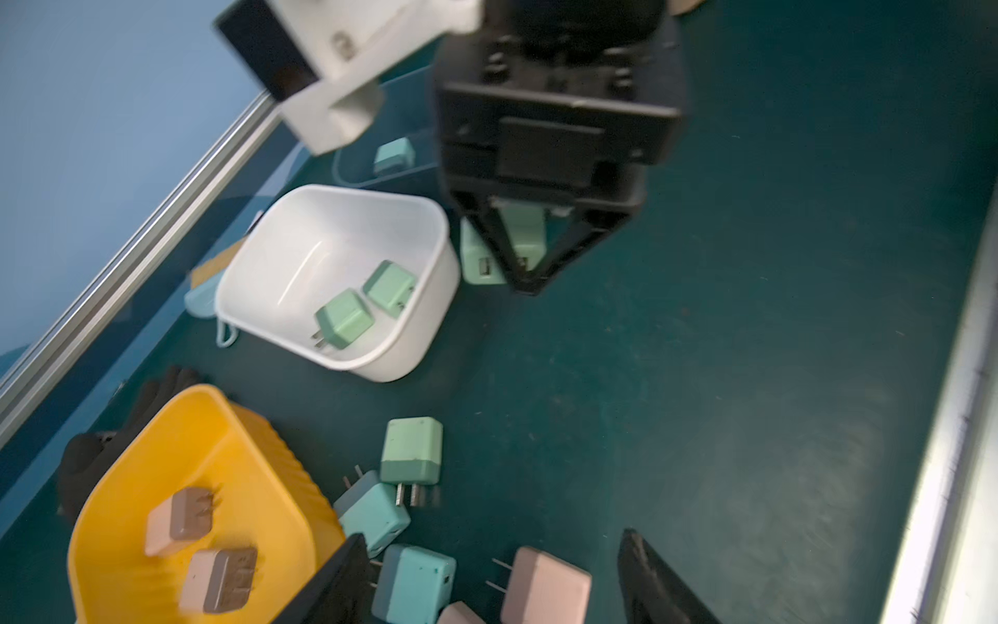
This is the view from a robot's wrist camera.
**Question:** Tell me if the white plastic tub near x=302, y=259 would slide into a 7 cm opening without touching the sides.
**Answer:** no

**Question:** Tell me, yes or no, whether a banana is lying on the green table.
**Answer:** No, there isn't one.

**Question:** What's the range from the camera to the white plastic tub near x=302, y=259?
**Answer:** 42 cm

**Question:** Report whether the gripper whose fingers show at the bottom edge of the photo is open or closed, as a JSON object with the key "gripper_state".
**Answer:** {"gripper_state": "open"}

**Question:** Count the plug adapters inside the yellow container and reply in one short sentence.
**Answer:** There are two plug adapters inside the yellow container.

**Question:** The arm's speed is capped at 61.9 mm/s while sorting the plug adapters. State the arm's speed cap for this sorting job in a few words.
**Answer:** 61.9 mm/s

